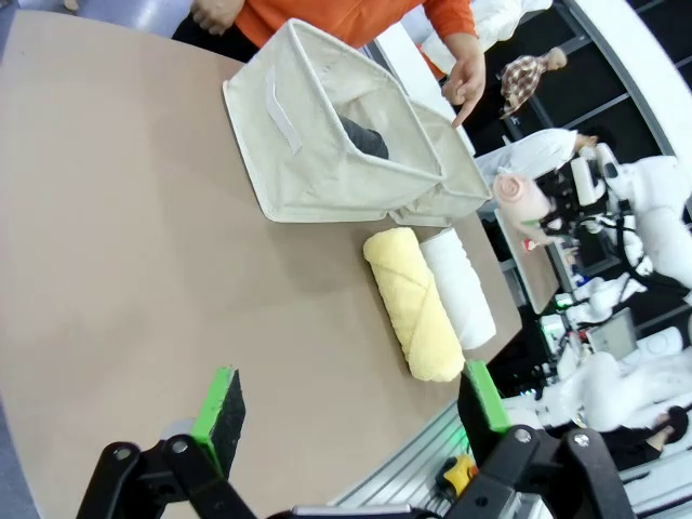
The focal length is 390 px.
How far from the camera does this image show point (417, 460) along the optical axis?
70.7 centimetres

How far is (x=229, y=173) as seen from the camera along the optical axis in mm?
433

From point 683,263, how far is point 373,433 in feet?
1.98

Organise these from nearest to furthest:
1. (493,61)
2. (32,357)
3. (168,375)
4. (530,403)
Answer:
1. (32,357)
2. (168,375)
3. (530,403)
4. (493,61)

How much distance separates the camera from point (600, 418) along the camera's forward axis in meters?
0.74

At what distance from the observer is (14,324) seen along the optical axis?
202 millimetres

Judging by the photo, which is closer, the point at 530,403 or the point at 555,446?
the point at 555,446

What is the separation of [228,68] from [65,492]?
21.56 inches

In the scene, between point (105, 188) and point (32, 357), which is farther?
point (105, 188)

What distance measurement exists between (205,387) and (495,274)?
0.93 m

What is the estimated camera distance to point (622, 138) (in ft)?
11.63

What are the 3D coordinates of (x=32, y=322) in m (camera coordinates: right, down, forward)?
(-0.224, 0.041, 0.215)

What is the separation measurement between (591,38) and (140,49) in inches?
199.27

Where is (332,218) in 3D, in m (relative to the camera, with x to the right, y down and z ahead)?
(-0.018, -0.065, 0.542)

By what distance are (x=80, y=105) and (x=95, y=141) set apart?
48 mm

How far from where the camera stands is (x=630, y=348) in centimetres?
247.4

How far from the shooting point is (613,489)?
69 mm

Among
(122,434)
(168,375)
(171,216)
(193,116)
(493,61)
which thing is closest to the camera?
(122,434)

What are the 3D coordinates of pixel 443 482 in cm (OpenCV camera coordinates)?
(20.9, 46.2, 73.1)

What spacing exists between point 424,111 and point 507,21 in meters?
1.48

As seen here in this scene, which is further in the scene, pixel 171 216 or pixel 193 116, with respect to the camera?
pixel 193 116

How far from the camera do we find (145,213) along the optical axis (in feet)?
1.07

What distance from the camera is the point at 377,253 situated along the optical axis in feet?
1.79
